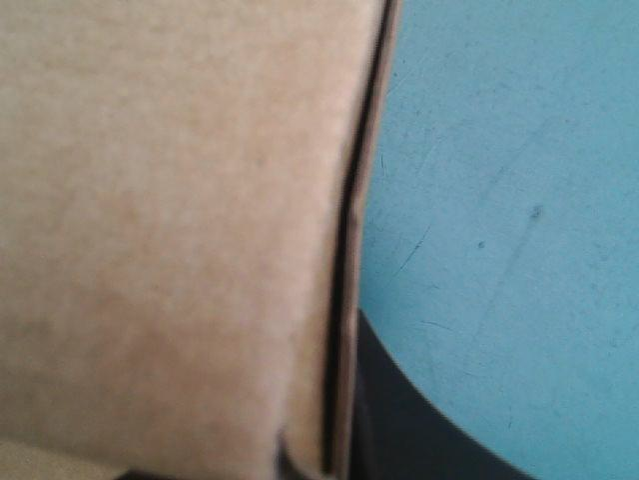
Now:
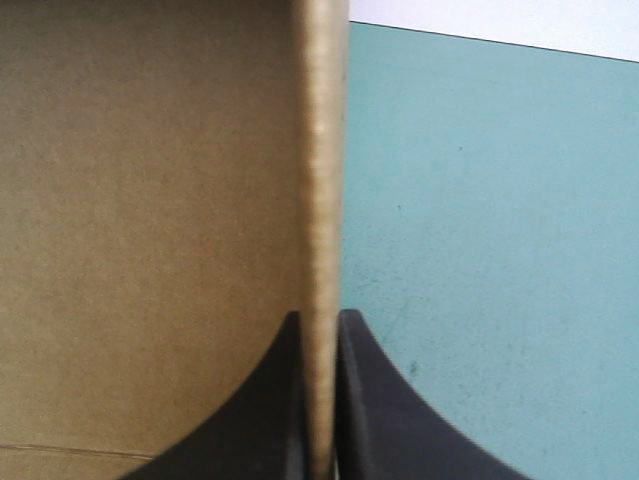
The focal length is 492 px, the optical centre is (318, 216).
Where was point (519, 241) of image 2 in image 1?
out of view
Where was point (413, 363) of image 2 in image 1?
[538, 206]
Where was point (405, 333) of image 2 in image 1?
[536, 164]
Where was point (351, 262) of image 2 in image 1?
[476, 49]
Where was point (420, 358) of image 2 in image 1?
[550, 201]
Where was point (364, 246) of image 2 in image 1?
[500, 26]
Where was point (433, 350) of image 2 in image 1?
[571, 193]
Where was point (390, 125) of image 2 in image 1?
out of view
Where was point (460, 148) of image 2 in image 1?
out of view
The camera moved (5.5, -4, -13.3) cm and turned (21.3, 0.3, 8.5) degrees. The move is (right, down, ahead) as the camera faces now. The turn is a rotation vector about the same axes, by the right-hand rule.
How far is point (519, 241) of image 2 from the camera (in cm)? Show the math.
Same point in image 1: out of view, so can't triangulate
Depth by eye: about 44.9 cm
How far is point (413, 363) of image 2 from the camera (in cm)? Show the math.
Same point in image 1: (538, 206)
Lens distortion: small
Without the rotation = (538, 206) rotated by (-21.3, -0.3, -8.5) degrees = (556, 360)
Parallax in x = 556 - 413 = 143 px
Pixels from centre = 556 - 318 = 238 px
Depth = (focal length * move right - pixels from centre * move ahead) / parallax = (492 * 5.5 - 238 * (-13.3)) / 143 = (2706 - (-3165.4)) / 143 = 5871.4 / 143 = 41.1 cm
